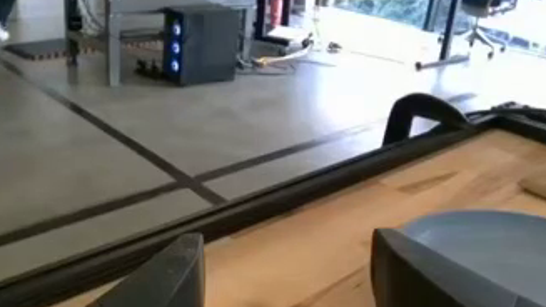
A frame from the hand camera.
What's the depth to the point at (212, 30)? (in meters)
3.25 m

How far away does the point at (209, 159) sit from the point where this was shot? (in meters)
2.46 m

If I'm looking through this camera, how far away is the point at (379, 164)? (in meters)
0.60 m

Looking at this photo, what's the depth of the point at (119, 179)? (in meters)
2.19 m

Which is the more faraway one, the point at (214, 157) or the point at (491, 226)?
The point at (214, 157)

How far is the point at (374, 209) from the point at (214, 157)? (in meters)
2.00 m

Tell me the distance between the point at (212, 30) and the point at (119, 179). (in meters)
1.38 m

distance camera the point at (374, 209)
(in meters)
0.52 m

